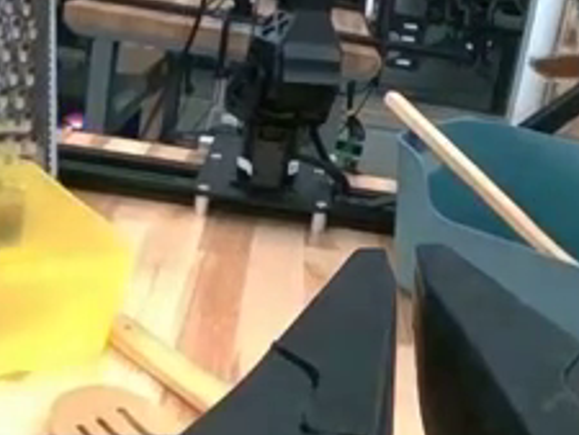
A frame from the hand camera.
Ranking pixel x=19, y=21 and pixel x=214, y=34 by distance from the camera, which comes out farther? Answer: Pixel x=214, y=34
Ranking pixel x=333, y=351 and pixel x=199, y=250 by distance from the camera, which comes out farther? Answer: Pixel x=199, y=250
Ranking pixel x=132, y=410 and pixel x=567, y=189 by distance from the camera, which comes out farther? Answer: Pixel x=567, y=189
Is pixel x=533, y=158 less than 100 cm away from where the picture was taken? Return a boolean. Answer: True
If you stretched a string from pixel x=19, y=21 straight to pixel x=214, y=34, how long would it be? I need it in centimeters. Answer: ~138.7 cm
